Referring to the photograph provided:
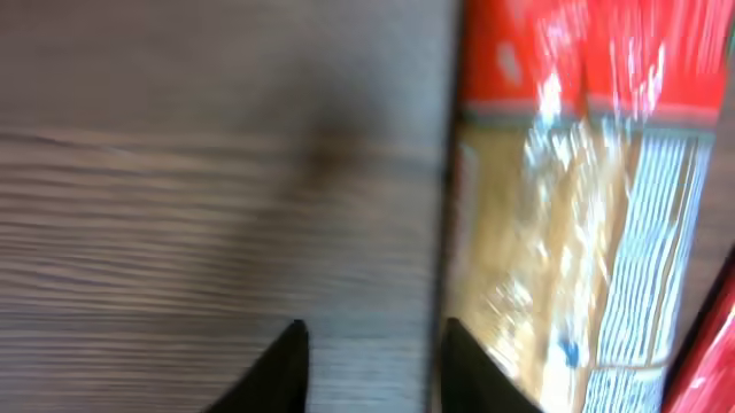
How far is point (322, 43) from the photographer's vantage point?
136mm

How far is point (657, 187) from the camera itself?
0.374 ft

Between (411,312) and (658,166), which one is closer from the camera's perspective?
(658,166)

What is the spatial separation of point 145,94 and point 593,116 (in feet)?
0.501

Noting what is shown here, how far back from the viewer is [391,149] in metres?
0.144

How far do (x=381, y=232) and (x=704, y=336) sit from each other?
0.476 feet

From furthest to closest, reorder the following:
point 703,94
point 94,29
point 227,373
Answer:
point 227,373, point 94,29, point 703,94

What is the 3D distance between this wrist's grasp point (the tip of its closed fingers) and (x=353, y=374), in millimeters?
75

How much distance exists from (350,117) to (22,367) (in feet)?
0.566

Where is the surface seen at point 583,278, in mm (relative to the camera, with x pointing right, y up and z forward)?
(69, -23, 120)

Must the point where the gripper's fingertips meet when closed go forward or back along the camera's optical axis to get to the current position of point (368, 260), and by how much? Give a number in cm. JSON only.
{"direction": "forward", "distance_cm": 5.6}

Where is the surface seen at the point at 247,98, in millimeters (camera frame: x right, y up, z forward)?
(-45, 41, 139)

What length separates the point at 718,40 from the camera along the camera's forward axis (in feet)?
0.353

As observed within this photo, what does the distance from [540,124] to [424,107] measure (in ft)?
0.146

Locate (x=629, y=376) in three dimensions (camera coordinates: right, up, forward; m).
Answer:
(0.090, -0.058, 0.127)

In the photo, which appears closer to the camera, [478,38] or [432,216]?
[478,38]

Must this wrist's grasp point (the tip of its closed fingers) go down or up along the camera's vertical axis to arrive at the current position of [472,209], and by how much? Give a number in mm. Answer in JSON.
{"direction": "up", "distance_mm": 33}

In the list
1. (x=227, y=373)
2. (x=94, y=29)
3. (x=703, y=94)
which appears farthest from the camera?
(x=227, y=373)

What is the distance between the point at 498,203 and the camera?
12.0 cm

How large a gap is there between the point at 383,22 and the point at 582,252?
10.5 centimetres

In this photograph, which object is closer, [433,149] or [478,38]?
[478,38]

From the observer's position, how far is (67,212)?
0.474ft

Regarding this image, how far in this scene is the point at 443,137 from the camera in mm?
143

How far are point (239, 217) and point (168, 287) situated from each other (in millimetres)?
42

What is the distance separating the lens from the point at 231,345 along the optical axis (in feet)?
0.512

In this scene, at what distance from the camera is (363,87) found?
5.49 inches

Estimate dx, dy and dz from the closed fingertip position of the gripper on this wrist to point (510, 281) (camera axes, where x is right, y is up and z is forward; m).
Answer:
(0.047, 0.009, 0.027)
